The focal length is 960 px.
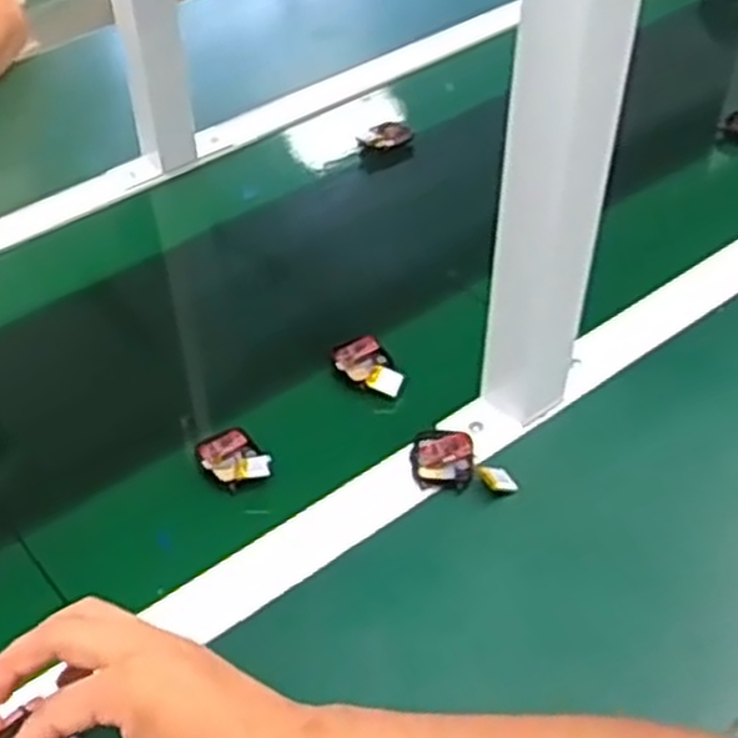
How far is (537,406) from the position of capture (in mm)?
624

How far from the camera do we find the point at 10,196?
989 mm

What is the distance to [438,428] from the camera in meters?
0.616

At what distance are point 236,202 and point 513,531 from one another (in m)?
0.477

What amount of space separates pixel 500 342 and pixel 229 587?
221 millimetres

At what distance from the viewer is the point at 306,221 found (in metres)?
0.924

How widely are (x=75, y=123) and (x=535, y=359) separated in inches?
24.98

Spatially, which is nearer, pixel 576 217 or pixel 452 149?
pixel 576 217

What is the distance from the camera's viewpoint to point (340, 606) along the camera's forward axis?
0.520 metres

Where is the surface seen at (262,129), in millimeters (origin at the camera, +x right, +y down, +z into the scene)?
(-98, -217, 890)

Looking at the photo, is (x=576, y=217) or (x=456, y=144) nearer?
(x=576, y=217)

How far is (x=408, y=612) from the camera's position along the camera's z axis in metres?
0.530

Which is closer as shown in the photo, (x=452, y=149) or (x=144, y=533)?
(x=144, y=533)

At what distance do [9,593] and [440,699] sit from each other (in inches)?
9.94

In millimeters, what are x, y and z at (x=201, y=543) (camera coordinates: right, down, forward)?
(-103, 108, 579)

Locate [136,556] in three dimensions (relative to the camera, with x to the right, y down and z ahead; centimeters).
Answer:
(-14.0, 11.3, 56.1)

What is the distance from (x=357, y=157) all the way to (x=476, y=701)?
20.89 inches

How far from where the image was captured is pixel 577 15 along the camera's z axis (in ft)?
1.517

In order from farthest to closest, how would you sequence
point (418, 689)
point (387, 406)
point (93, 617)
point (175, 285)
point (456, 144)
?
point (175, 285) > point (456, 144) > point (387, 406) > point (418, 689) > point (93, 617)

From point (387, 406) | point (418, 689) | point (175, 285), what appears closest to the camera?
point (418, 689)

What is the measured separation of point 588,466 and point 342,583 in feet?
0.608

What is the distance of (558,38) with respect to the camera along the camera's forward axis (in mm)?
472

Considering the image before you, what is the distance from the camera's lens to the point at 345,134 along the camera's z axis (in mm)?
902
